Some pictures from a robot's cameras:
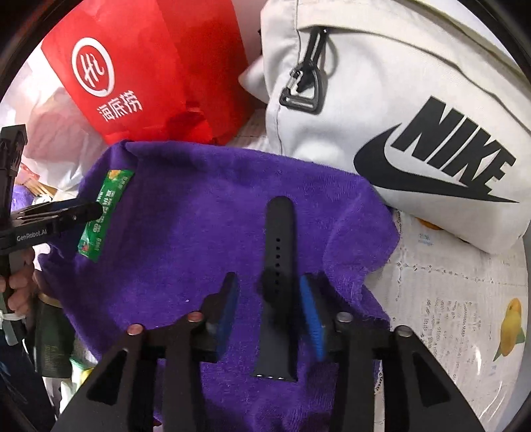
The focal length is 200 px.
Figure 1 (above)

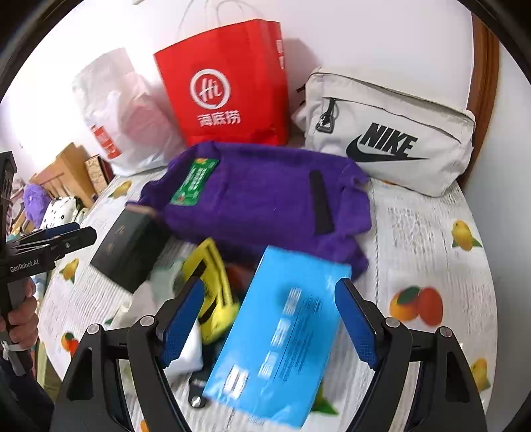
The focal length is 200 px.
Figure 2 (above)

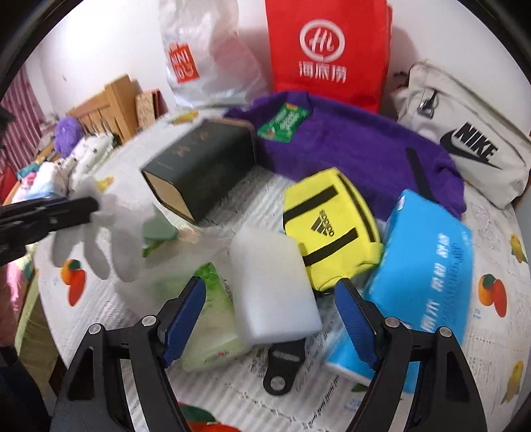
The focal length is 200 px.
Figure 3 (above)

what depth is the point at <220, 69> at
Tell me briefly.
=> Estimated at 30.6 cm.
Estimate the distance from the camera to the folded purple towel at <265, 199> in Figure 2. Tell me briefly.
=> Maybe 31.6 cm.
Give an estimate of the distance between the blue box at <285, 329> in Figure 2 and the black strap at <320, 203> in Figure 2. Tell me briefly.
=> approx 20.0 cm
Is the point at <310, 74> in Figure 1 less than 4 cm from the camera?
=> Nope
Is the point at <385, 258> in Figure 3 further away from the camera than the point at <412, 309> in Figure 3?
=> Yep
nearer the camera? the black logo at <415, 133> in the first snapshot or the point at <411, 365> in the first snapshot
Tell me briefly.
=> That's the point at <411, 365> in the first snapshot.
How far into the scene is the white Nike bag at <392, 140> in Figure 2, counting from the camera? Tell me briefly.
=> 25.9 cm.
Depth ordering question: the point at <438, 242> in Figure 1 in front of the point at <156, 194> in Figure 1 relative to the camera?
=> Yep
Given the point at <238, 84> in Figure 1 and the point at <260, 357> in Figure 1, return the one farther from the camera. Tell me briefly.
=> The farther one is the point at <238, 84> in Figure 1.
